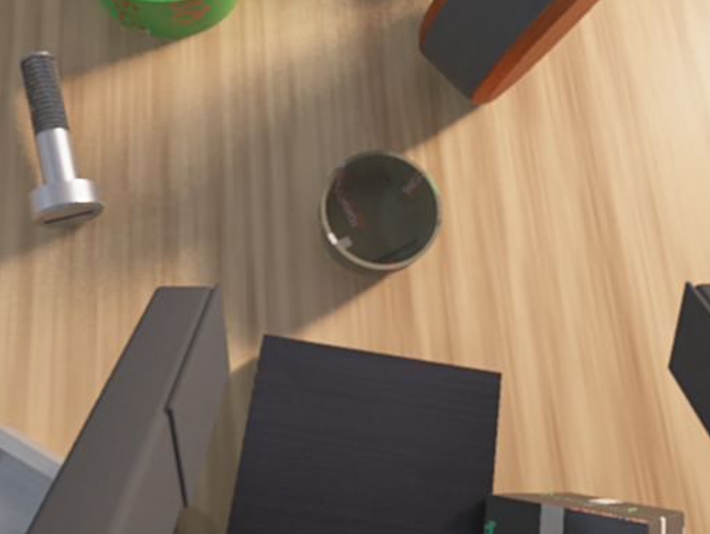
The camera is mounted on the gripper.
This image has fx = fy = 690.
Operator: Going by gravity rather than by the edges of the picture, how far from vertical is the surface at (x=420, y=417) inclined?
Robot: 90°
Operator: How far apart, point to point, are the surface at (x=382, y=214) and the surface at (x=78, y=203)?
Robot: 10.4 cm
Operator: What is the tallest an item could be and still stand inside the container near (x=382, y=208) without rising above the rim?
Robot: 2.1 cm
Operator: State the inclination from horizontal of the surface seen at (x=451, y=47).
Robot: 84°
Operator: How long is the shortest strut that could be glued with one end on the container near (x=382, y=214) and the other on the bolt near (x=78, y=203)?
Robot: 7.2 cm
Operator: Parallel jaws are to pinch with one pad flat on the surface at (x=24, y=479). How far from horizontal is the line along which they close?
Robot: 90°
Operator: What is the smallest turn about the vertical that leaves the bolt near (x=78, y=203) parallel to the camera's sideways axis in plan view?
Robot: 73°
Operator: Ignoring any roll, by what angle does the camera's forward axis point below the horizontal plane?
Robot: 76°
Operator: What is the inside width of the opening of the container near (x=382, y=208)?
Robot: 3.9 cm
